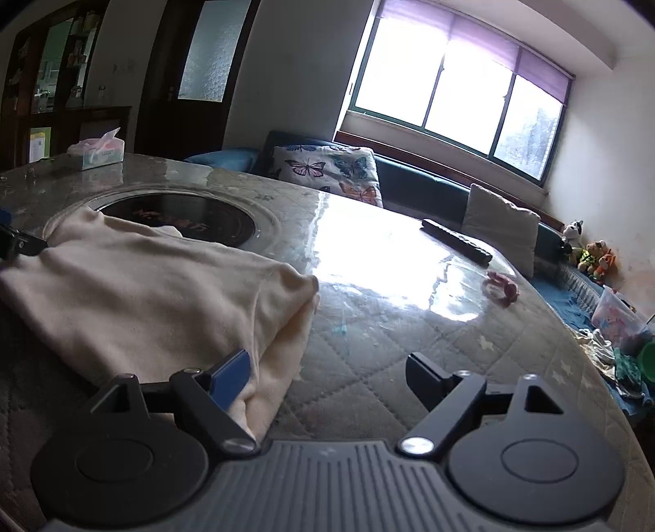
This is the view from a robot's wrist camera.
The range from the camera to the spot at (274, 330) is 192 mm.
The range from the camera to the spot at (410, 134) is 2352 mm.
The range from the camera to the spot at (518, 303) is 405 mm.
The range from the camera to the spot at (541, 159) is 2349 mm.
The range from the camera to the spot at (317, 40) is 1576 mm.
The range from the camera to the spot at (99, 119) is 1598 mm.
